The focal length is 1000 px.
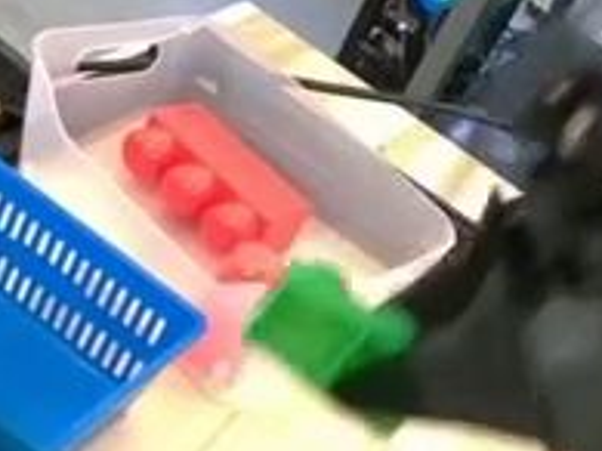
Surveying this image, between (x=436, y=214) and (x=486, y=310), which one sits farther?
(x=436, y=214)

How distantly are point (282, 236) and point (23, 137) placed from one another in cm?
14.1

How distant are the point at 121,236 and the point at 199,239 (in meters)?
0.039

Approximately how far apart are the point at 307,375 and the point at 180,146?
0.250 meters

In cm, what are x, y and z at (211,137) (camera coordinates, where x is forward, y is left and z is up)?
(57.5, 4.8, 4.7)

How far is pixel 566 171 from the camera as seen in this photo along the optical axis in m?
0.297

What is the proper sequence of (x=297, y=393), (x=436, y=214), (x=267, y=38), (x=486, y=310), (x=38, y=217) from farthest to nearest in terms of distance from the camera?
(x=267, y=38) → (x=436, y=214) → (x=297, y=393) → (x=38, y=217) → (x=486, y=310)

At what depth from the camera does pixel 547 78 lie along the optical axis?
28.5 centimetres

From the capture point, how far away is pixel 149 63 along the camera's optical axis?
0.564 m

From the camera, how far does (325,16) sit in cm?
302.4

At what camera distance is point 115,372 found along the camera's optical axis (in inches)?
17.59

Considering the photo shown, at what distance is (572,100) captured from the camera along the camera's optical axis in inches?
11.09

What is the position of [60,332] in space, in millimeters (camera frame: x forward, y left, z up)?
(456, 107, -49)

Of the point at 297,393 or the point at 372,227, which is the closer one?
the point at 297,393

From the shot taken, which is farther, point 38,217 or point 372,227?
point 372,227

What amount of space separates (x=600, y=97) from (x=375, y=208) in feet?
0.940

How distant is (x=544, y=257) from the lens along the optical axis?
0.311 metres

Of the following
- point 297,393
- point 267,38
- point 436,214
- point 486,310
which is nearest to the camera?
point 486,310

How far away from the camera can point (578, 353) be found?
247 millimetres

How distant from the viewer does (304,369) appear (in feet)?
1.093

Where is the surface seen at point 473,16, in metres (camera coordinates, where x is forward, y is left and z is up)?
(1.879, -0.321, 0.378)

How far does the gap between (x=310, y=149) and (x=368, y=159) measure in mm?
39

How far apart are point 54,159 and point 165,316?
0.101 m
